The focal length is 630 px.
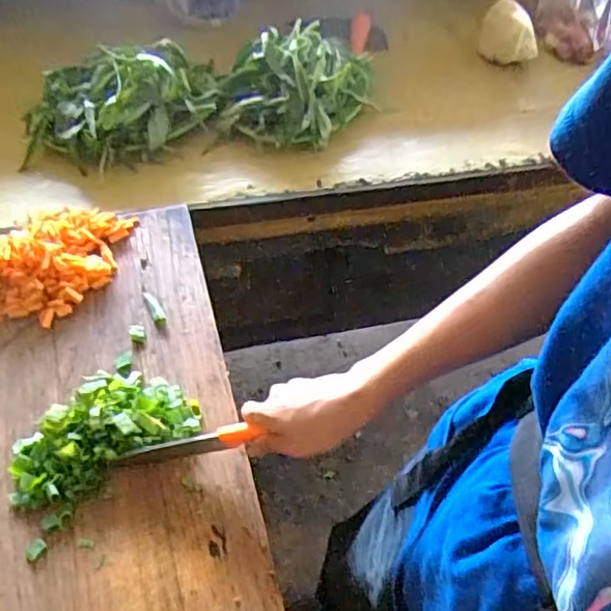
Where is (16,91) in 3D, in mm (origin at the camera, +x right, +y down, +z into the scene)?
(-401, -287, 978)

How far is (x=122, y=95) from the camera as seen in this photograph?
2.764 feet

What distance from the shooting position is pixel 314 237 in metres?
0.930

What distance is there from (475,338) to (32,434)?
420mm

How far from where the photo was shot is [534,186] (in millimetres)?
925

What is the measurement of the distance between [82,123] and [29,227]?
0.166 metres

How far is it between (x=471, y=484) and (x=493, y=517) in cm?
2.9

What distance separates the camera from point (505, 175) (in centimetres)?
90.0

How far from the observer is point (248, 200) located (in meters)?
0.835

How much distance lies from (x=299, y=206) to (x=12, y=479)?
18.71 inches

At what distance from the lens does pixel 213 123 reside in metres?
0.904

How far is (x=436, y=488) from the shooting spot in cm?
50.2

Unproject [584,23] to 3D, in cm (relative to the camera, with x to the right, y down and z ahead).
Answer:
(45.3, -44.0, 105.5)

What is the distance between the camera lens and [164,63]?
0.884m

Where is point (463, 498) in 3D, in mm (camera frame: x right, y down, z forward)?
(104, 128, 390)

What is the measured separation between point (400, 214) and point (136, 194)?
14.02 inches

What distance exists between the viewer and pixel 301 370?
156.5 cm
